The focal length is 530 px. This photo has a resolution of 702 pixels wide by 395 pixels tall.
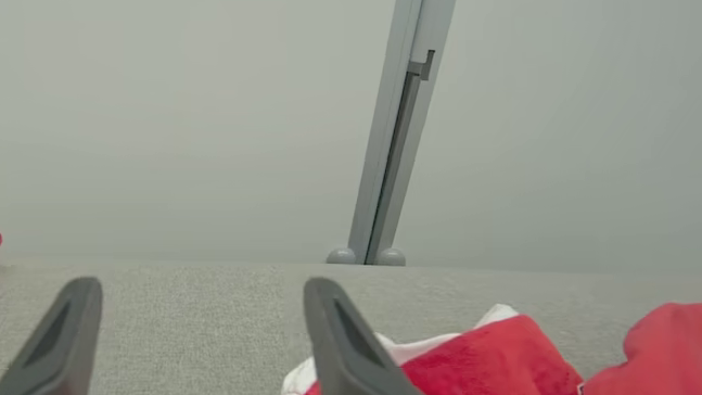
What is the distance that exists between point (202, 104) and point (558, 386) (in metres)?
0.504

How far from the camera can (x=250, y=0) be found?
598 millimetres

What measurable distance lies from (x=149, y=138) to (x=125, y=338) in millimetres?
383

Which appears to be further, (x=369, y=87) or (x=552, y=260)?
(x=552, y=260)

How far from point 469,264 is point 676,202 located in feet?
0.959

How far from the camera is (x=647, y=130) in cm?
79.0

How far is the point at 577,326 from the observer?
1.294ft

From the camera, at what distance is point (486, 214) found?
780mm

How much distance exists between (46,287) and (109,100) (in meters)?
0.321

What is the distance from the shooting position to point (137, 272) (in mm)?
367

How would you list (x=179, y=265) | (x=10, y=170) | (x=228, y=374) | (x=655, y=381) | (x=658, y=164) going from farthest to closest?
1. (x=658, y=164)
2. (x=10, y=170)
3. (x=179, y=265)
4. (x=228, y=374)
5. (x=655, y=381)

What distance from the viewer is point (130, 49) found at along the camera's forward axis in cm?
57.6

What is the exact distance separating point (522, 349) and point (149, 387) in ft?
0.564

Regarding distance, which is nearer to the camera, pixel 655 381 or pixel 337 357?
pixel 337 357

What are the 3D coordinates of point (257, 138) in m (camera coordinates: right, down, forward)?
(-0.113, -0.072, 0.653)

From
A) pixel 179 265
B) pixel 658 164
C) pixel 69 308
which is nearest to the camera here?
pixel 69 308

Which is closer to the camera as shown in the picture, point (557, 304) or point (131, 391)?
point (131, 391)

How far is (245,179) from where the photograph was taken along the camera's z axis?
66.8 centimetres

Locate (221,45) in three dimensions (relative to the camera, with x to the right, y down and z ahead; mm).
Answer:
(-145, -173, 604)

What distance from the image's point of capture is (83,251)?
2.089ft

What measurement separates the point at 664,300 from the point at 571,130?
0.334m

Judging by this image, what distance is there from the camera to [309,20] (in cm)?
62.4

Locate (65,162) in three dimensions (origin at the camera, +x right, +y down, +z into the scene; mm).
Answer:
(-342, -47, 594)
